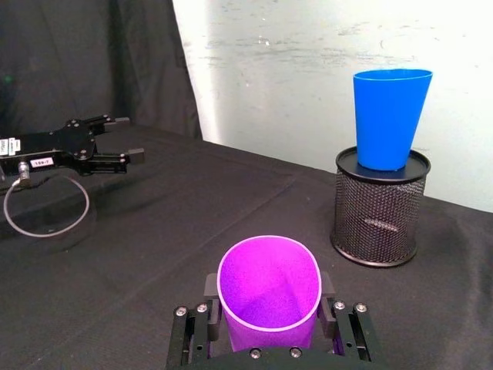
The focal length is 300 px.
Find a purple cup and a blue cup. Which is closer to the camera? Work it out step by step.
Purple cup: pixel (269, 281), depth ≈ 17.1 cm
Blue cup: pixel (389, 95), depth ≈ 23.4 cm
Comparison: 17.1 < 23.4
Answer: purple cup
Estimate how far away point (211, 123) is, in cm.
110.4
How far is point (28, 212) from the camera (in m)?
0.452
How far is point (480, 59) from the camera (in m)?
0.543
